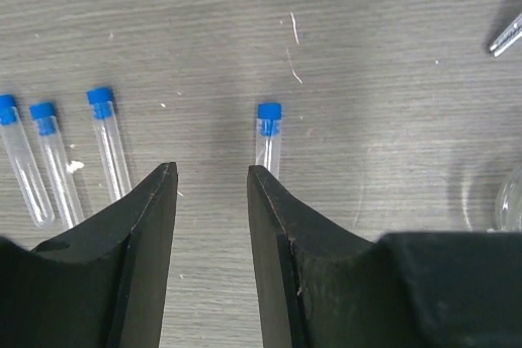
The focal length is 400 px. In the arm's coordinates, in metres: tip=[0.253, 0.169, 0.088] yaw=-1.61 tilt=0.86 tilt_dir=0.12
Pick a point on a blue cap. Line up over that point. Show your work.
Blue cap: at (3, 105)
Where the gripper would land: (238, 154)
Gap right in the image ≈ -0.140 m
Gap up in the image ≈ 0.028 m
Image right, in the arm's axes = (cos(yaw), sin(yaw)) = (cos(-1.61), sin(-1.61)) = (-0.039, -0.999)
Image up, in the arm's axes = (-sin(yaw), cos(yaw)) = (0.999, -0.039)
Move = gap right × image right + gap up × image up = -0.140 × (-0.039, -0.999) + 0.028 × (0.999, -0.039) = (0.033, 0.139) m
Target = tip + move = (0.253, 0.169) + (0.033, 0.139) = (0.286, 0.308) m
Length of the move = √(0.033² + 0.139²) = 0.143 m
Already lined up (within 0.02 m)? 0.143 ≥ 0.02, so no
